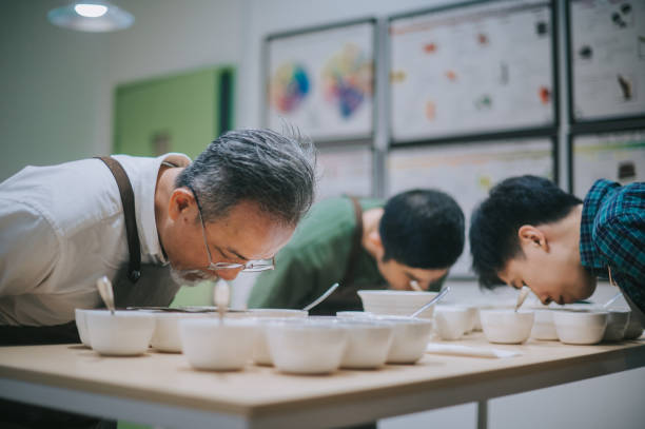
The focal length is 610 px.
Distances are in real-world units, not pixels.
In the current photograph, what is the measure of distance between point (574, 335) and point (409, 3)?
216 centimetres

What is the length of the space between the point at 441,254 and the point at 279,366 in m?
1.25

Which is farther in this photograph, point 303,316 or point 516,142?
point 516,142

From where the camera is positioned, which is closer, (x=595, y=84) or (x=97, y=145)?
(x=595, y=84)

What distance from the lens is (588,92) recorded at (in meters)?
2.64

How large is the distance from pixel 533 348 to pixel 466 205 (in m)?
1.60

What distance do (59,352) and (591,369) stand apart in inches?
40.2

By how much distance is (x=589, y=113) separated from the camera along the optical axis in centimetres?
263

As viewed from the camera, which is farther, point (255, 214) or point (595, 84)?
point (595, 84)

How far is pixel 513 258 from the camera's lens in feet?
5.83

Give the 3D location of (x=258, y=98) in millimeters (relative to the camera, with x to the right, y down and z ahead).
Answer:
(-371, -675, 3574)

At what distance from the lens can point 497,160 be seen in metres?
2.83

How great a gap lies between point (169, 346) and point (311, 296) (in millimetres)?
1250

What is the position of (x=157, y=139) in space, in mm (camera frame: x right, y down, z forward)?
(-1056, -479, 3930)

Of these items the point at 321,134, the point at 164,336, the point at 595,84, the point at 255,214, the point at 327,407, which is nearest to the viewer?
the point at 327,407

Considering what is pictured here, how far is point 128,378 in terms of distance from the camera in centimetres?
77

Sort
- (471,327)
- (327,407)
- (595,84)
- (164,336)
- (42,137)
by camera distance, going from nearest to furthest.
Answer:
1. (327,407)
2. (164,336)
3. (471,327)
4. (595,84)
5. (42,137)

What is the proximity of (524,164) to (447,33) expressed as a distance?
2.47 feet

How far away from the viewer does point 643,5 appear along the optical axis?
2510mm

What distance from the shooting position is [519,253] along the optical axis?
1762mm

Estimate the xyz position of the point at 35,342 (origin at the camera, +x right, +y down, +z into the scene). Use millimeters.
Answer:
(-564, 250, 1206)

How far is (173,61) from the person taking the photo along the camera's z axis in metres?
3.95

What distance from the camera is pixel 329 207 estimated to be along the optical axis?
233 centimetres
